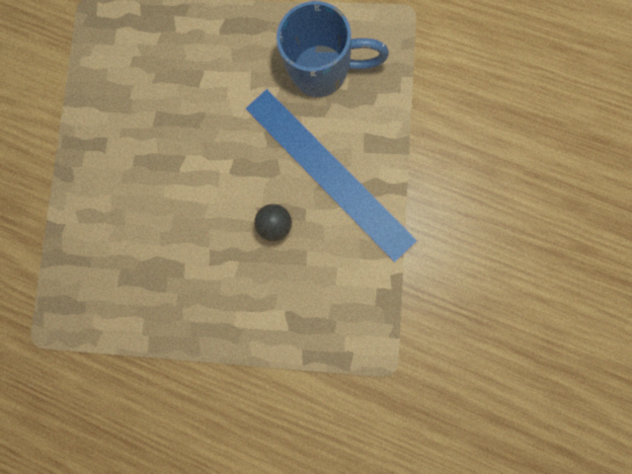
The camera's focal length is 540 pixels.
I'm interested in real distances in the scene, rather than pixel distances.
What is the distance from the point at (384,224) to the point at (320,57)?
0.20 metres
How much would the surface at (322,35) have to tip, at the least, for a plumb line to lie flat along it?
6°
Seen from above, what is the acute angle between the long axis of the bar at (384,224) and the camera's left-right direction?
47°
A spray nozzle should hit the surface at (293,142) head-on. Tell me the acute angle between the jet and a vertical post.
0°
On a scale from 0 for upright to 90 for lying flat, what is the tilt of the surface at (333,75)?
2°
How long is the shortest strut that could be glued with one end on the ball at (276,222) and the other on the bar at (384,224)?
0.05 metres
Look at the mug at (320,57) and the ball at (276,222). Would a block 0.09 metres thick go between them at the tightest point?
yes
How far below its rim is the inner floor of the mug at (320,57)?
0.07 metres
